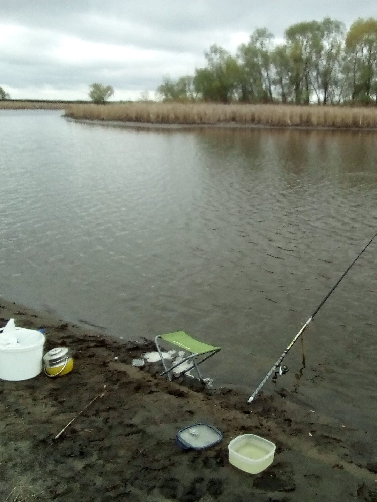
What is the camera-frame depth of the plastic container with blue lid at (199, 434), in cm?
386.9
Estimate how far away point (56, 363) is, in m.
4.746
